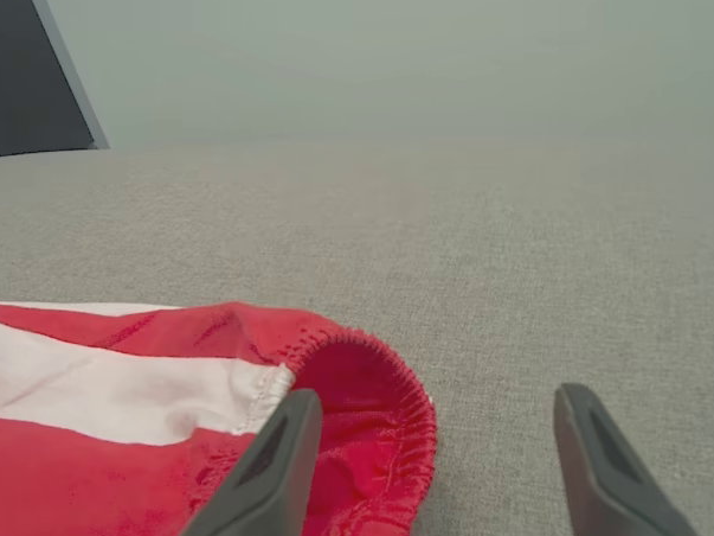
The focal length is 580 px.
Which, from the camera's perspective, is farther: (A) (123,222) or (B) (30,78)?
(B) (30,78)

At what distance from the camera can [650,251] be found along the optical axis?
0.265 metres

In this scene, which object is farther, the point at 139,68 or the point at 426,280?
the point at 139,68

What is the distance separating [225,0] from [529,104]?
1.359 ft

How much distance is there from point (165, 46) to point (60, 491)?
82.4 centimetres

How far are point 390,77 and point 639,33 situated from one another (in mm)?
303

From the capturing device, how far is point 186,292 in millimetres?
313

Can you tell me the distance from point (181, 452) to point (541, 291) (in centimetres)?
15.8

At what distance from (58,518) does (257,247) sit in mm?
190

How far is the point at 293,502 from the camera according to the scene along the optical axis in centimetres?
8.5

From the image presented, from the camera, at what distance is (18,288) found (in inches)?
14.22

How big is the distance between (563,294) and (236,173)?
286mm

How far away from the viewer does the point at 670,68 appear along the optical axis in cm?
65.8

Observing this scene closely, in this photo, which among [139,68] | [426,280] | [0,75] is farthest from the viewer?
[0,75]

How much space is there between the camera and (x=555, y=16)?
0.683 metres

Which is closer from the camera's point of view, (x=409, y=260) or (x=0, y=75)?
(x=409, y=260)

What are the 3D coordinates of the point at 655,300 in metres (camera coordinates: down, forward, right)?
(0.013, 0.234, 0.126)

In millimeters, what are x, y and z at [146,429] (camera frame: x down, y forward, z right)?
(57, 208, -73)

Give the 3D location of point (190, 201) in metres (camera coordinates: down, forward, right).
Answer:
(-0.044, 0.425, -0.112)

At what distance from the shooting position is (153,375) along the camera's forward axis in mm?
223

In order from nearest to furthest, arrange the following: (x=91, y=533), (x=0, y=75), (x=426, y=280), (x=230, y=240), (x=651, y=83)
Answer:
(x=91, y=533)
(x=426, y=280)
(x=230, y=240)
(x=651, y=83)
(x=0, y=75)

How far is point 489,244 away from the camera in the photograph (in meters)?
0.293

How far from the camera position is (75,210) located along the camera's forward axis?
0.452 metres
